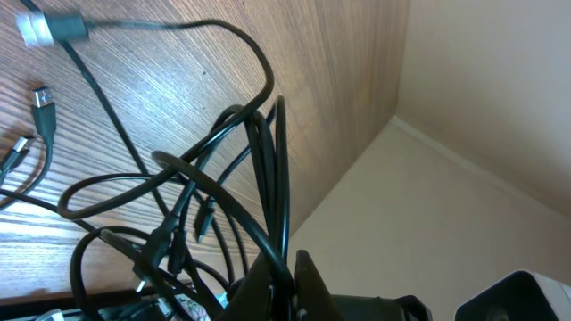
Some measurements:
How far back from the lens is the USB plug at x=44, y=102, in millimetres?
223
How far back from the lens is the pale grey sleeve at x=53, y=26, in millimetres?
201
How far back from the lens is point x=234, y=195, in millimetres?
525
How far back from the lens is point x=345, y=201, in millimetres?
960
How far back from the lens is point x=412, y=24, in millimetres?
614
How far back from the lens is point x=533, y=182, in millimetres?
762
